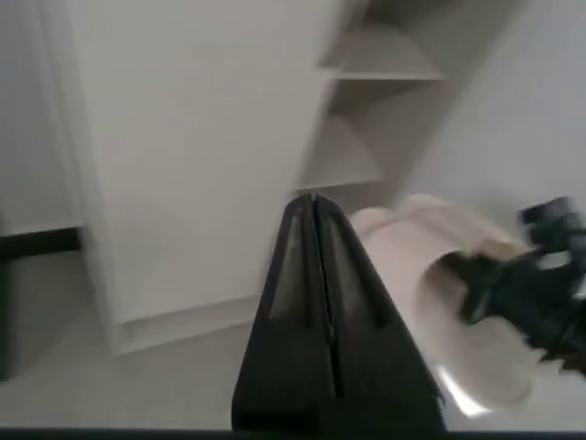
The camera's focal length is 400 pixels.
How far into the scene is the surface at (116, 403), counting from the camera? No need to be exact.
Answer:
69 centimeters
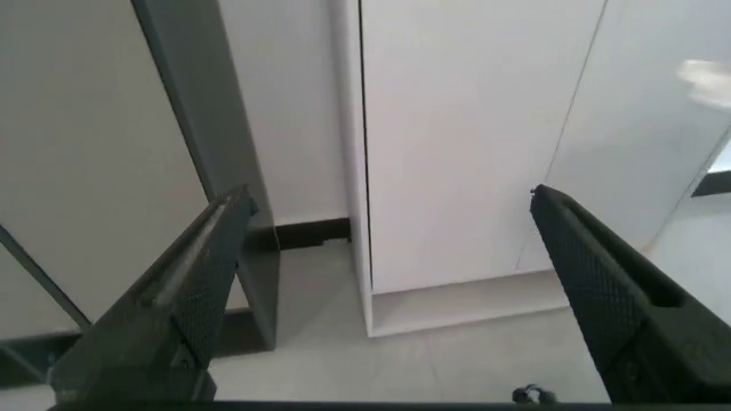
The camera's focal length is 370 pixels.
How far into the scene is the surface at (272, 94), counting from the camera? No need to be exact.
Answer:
57 centimeters
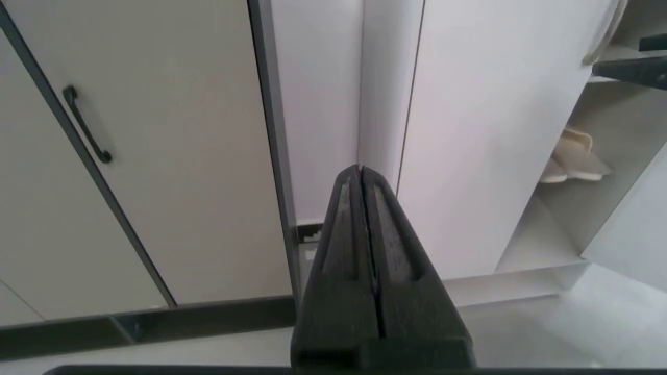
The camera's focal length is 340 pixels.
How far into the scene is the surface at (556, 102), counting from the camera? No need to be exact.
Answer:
42 centimeters
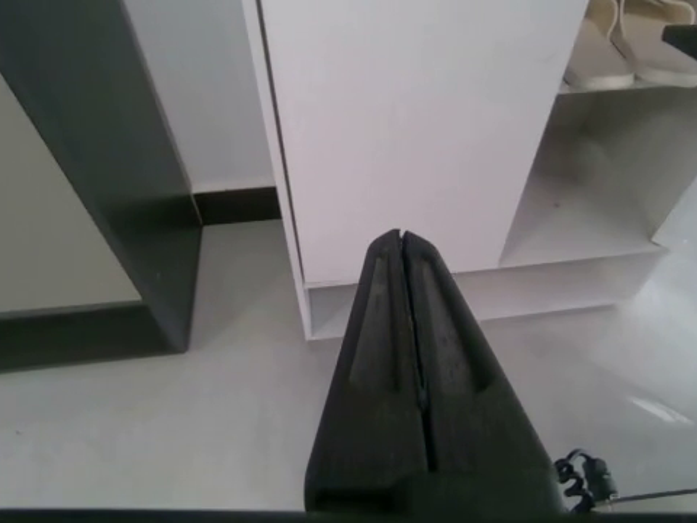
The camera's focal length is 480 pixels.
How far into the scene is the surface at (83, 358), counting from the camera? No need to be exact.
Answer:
58 centimeters
